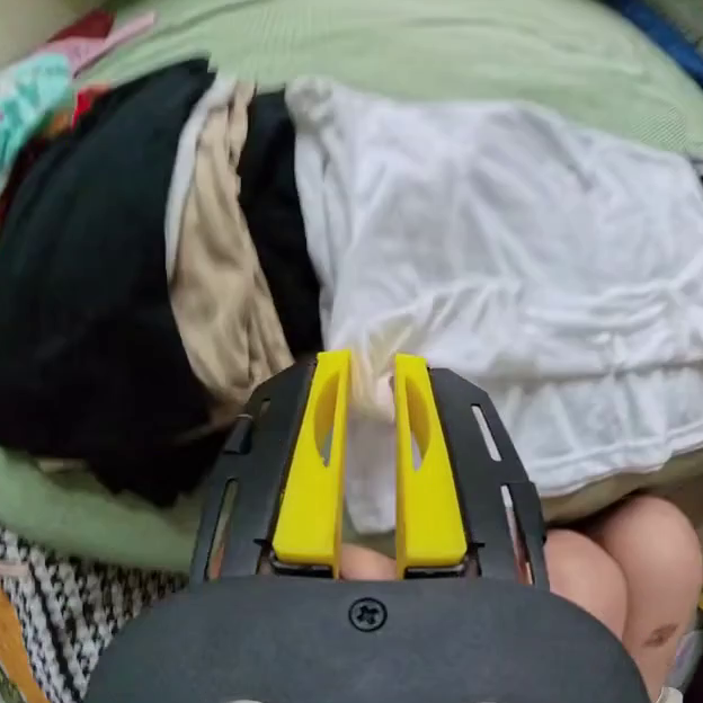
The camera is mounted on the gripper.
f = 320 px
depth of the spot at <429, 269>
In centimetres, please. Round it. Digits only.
25
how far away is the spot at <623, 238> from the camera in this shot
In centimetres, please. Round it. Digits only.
27
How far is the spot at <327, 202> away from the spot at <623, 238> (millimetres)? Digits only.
332
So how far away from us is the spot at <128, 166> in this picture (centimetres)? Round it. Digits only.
17
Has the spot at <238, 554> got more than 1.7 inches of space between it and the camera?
yes
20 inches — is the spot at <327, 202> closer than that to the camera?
yes
